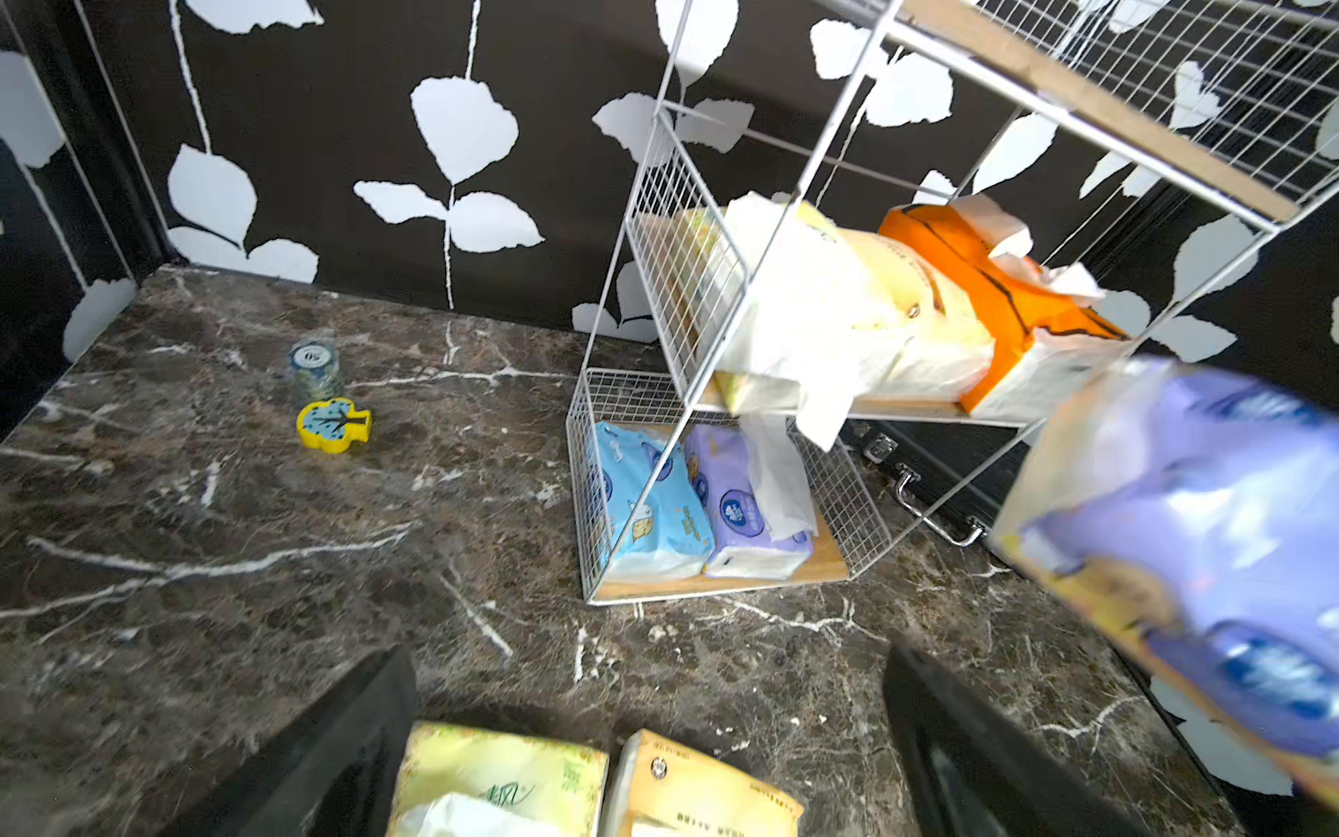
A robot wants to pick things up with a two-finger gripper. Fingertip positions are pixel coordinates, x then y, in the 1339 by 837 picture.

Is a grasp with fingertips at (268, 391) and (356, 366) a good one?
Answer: Yes

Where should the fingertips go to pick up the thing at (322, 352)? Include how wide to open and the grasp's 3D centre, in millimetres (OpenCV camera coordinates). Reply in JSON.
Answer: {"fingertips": [[267, 395], [359, 402]], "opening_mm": 70, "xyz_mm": [-311, -6, 427]}

